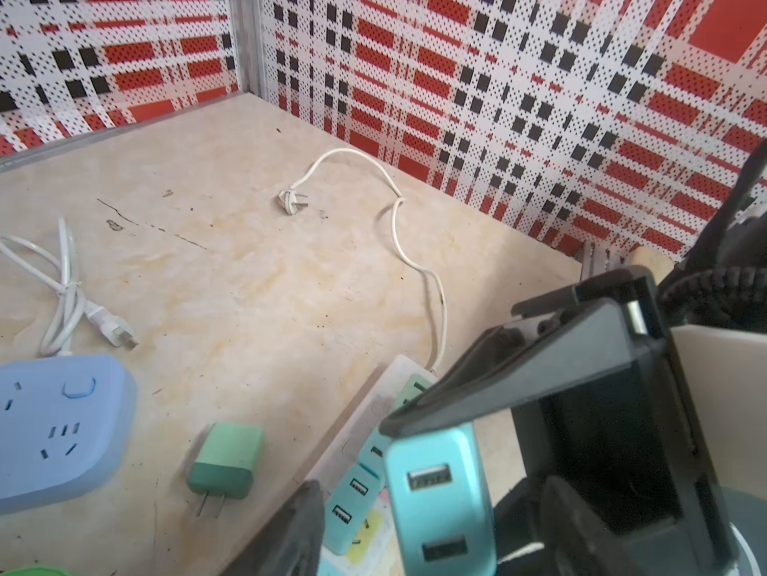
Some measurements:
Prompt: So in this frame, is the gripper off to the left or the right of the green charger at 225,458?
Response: right

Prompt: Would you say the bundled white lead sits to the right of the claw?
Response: no

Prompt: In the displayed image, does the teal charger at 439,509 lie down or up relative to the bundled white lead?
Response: down

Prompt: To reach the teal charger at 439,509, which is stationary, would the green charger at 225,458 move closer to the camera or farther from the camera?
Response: closer

